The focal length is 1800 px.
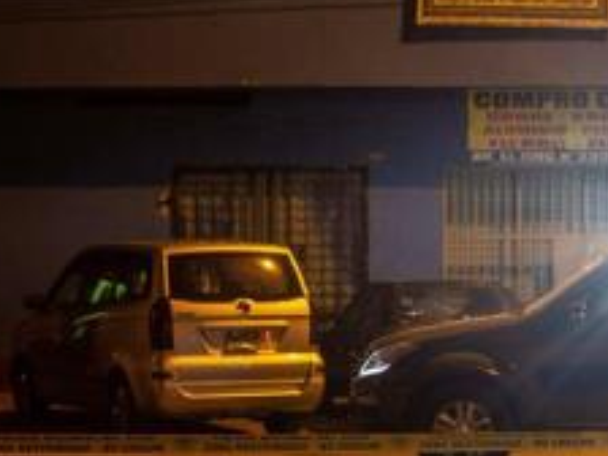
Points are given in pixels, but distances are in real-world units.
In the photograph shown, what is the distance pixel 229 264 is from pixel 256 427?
8.18 feet

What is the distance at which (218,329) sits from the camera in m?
14.6

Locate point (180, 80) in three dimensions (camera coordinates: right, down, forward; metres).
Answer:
(-1.36, -1.62, 19.73)

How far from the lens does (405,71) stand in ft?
64.6

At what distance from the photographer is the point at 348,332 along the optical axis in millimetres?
17029

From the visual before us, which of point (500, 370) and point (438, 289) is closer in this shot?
point (500, 370)

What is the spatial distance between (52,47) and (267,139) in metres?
2.61

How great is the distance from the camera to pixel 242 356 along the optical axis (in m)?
14.6

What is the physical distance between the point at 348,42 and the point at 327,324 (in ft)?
10.2

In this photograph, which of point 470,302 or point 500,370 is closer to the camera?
point 500,370

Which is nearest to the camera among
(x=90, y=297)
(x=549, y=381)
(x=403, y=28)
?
(x=549, y=381)

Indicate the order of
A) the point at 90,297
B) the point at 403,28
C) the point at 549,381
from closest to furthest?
the point at 549,381, the point at 90,297, the point at 403,28

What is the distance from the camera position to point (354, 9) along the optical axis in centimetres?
1969

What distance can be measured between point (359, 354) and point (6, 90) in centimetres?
567

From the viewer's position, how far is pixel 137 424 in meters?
15.0

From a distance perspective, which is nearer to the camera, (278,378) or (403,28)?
(278,378)

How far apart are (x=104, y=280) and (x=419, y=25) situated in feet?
18.4

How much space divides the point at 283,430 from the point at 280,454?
1383 millimetres

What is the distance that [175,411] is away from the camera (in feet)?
47.5

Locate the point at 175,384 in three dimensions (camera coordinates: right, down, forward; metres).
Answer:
(-1.03, 1.24, 14.40)

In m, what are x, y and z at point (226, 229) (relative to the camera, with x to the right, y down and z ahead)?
(-0.88, 0.01, 20.49)

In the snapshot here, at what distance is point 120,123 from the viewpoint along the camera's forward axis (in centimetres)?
2044

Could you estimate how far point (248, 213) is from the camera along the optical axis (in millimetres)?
20437
